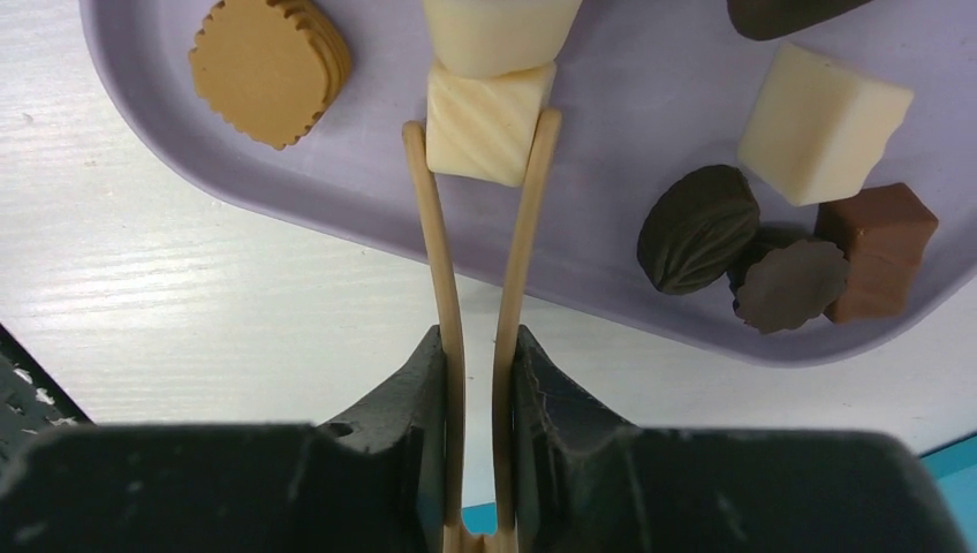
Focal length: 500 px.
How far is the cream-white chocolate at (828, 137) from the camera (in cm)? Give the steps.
True size ≈ 2.8 cm
Endpoints: (755, 108), (880, 158)
Apparent size = sqrt((880 - 755)^2 + (158 - 108)^2) = 135 px
Distance from the camera = focal length * true size / apparent size = 500 * 2.8 / 135 = 10.4 cm
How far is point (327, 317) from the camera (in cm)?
16.7
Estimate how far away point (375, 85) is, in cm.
11.9
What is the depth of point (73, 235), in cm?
14.9
